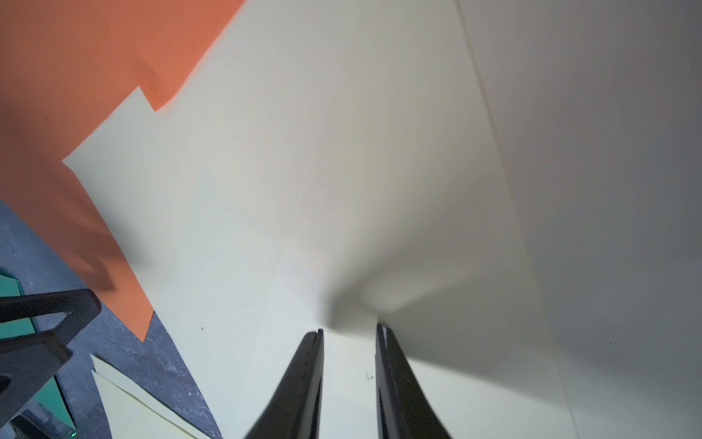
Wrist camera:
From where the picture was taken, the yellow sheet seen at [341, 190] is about 0.086 m away.
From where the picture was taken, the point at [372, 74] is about 0.072 m away.
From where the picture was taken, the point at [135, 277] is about 0.146 m away.
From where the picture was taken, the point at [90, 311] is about 0.159 m away.
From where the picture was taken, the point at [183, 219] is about 0.117 m away.
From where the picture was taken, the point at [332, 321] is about 0.105 m away.
